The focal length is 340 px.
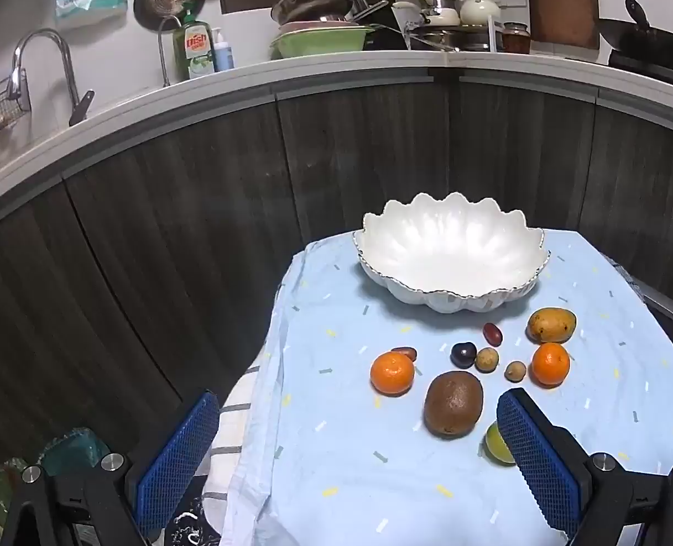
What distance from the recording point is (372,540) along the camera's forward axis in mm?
209

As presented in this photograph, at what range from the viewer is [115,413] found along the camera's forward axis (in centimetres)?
61.6

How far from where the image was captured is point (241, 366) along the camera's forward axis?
0.768 m

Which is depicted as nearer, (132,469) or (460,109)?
(132,469)

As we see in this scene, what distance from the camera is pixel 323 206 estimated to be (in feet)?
2.319

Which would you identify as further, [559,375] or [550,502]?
[559,375]

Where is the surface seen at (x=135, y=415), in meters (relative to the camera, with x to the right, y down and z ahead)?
(-0.483, 0.326, 0.650)

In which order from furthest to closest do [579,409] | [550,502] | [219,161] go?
[219,161]
[579,409]
[550,502]

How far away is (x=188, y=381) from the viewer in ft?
2.304

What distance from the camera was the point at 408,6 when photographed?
3.125 ft

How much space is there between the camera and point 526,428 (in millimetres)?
78

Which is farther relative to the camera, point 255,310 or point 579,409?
point 255,310

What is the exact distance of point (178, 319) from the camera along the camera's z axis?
2.073 ft

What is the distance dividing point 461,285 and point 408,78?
500 mm

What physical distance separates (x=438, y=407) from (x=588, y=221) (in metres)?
0.548

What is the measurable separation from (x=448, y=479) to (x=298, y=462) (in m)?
0.138

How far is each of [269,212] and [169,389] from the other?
0.457 metres

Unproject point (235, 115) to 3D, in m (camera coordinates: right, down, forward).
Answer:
(-0.178, -0.274, 0.527)

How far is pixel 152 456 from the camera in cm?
6.7

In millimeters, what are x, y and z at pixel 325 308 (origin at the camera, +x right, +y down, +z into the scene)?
(-14, 49, 462)

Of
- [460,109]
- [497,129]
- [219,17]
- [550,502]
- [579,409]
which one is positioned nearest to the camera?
[550,502]

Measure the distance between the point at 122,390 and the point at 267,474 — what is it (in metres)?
0.538

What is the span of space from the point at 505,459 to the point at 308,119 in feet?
2.025
